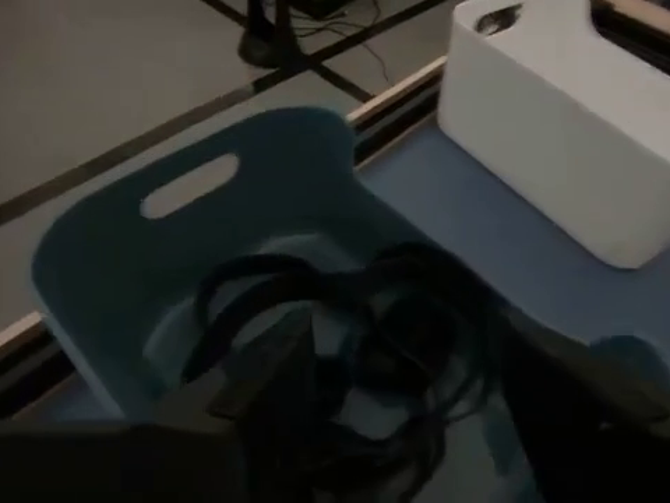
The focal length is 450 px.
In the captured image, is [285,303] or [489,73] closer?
[285,303]

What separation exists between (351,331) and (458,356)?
54mm

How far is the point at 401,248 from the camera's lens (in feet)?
0.71

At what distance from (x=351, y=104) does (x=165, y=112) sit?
67.0 centimetres

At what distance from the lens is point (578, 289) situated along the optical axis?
0.843 ft

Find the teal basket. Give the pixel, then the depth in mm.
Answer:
(102, 266), 182 mm

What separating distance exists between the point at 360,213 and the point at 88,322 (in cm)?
12.8

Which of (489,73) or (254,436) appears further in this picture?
(489,73)

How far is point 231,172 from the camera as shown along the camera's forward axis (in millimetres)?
218

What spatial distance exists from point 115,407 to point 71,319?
43 mm

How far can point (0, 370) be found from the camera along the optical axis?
0.653 ft

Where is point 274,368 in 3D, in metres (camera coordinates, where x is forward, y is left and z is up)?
(0.075, 0.010, -0.019)

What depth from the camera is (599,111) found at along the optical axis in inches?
8.92

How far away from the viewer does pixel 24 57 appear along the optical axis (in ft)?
5.79

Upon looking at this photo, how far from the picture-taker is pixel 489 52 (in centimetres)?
26.2

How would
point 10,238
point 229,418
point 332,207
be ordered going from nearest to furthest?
1. point 229,418
2. point 332,207
3. point 10,238

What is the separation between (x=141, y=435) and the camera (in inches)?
1.52

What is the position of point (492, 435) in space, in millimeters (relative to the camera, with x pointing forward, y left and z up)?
(203, -73, -85)
